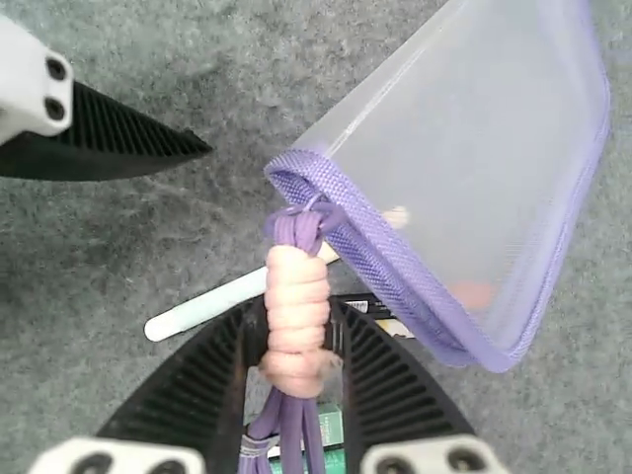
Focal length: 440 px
[request] am i right that the spot at pixel column 193, row 14 is further from camera than the spot at pixel column 561, row 438
[reply] Nope.
[request] Which of the spot at pixel column 43, row 149 and the spot at pixel column 448, row 269 is at the front, depth-wise?
[reply] The spot at pixel column 43, row 149 is closest.
[request] Find the distance between the spot at pixel column 327, row 111 and the camera.
[reply] It's about 245mm away.
[request] Work out how far the spot at pixel column 453, row 66 is from the camera's viewpoint.
[reply] I'd estimate 255mm.
[request] What distance is the spot at pixel column 519, row 440 from the camera at?
[reply] 269mm, roughly.
